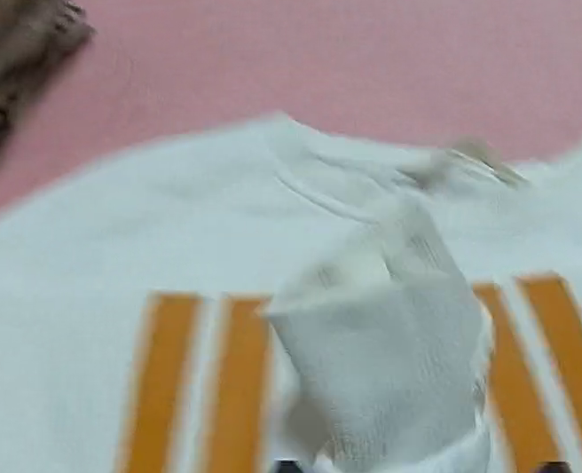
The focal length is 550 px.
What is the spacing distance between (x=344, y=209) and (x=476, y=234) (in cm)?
5.8

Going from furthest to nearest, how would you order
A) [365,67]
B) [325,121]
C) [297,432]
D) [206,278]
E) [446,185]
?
1. [365,67]
2. [325,121]
3. [446,185]
4. [206,278]
5. [297,432]

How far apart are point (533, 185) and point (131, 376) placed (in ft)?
0.658

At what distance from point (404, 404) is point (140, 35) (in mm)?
378

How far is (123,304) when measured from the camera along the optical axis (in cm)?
20.7

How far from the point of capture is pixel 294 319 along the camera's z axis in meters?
0.118

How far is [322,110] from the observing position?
307 millimetres

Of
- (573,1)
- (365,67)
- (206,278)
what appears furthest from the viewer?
(573,1)

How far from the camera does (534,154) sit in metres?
0.272

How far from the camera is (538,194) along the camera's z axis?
244mm

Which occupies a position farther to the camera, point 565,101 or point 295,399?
point 565,101

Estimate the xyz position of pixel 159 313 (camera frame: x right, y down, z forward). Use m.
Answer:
(-0.051, 0.027, 0.202)

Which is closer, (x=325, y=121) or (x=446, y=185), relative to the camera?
(x=446, y=185)

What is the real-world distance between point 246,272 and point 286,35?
0.231 meters

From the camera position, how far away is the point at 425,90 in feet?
1.046

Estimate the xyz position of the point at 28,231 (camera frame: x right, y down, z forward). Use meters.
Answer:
(-0.125, -0.008, 0.239)

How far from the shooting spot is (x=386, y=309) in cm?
12.1

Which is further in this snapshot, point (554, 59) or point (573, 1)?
point (573, 1)

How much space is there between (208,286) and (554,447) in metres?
0.140

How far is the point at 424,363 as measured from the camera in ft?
0.407

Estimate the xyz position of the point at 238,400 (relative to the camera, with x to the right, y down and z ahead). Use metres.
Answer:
(-0.019, 0.053, 0.175)

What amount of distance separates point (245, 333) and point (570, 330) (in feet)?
0.400

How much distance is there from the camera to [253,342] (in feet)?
0.624
